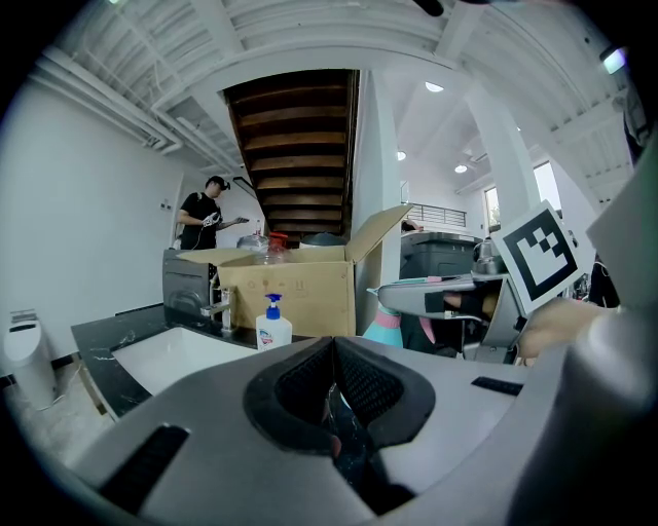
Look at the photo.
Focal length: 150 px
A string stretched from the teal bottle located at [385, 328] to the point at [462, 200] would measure 484.1 cm.
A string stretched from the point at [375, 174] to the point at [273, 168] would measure 147.0 cm.
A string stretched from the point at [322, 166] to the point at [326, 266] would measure 170.2 cm.
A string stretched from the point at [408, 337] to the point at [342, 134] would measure 199.5 cm.
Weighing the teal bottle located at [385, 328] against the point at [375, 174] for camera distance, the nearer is the teal bottle located at [385, 328].
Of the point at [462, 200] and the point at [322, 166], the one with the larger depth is the point at [462, 200].
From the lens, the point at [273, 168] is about 173.7 cm away.
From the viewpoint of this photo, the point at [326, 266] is 47.5 cm away.
